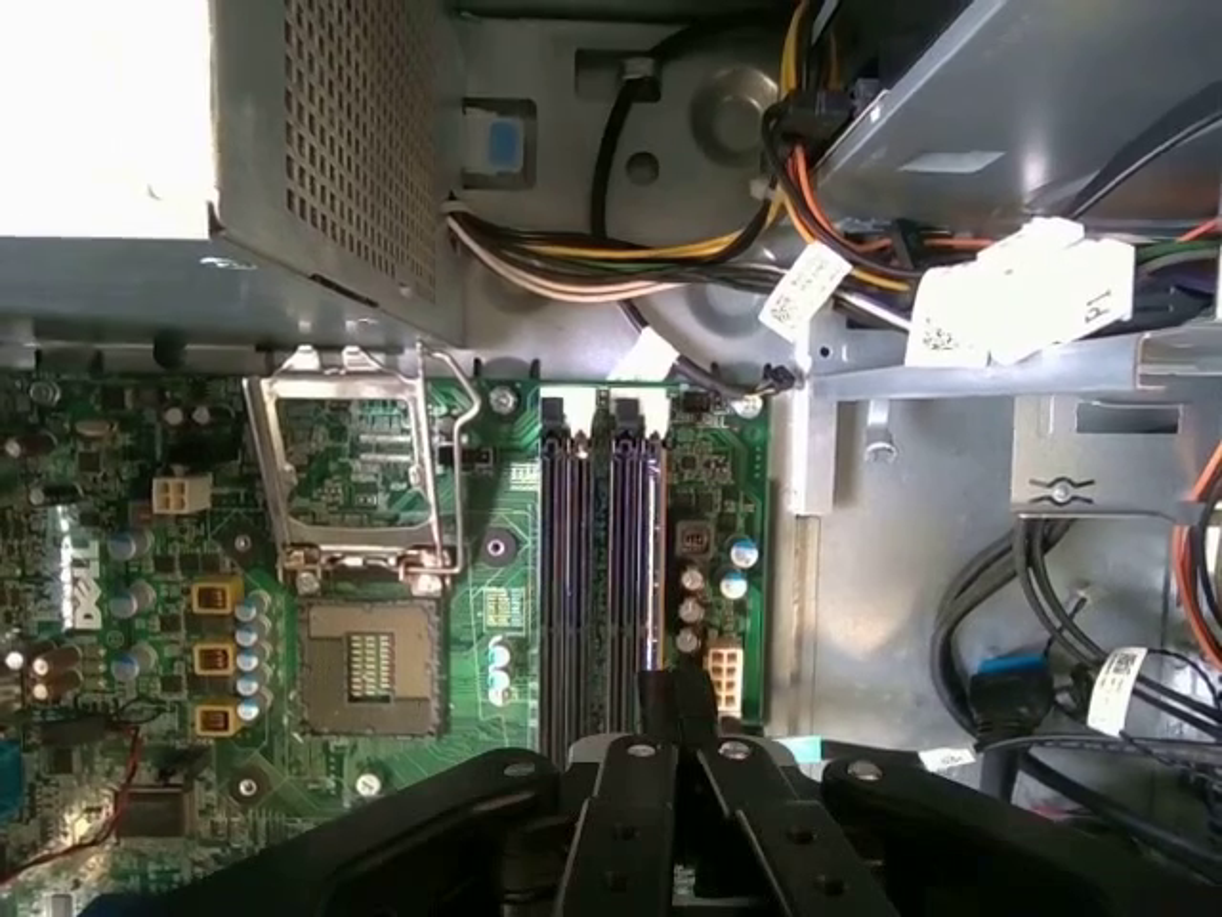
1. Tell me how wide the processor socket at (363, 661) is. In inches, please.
The estimated width of the processor socket at (363, 661) is 1.6 in.
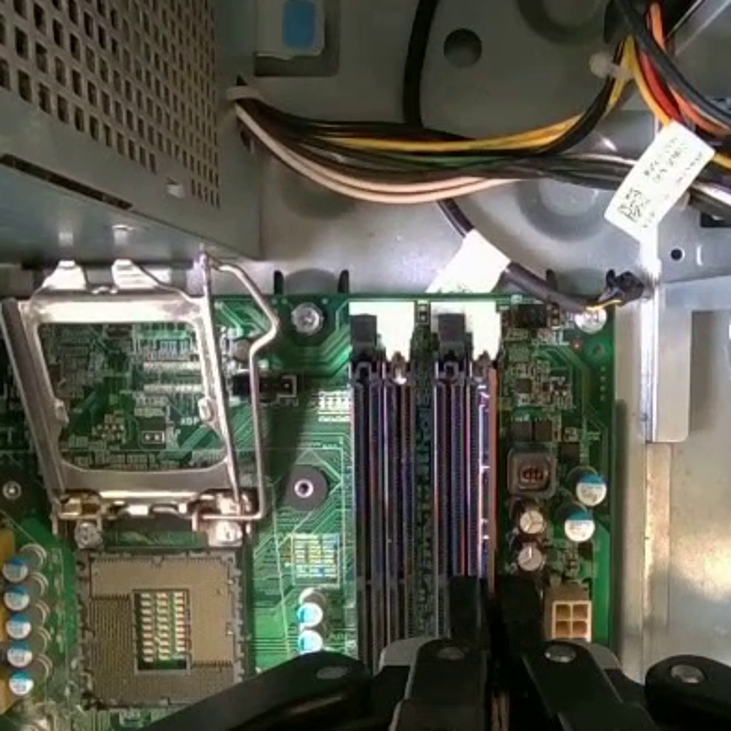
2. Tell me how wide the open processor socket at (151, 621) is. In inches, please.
The estimated width of the open processor socket at (151, 621) is 1.6 in.
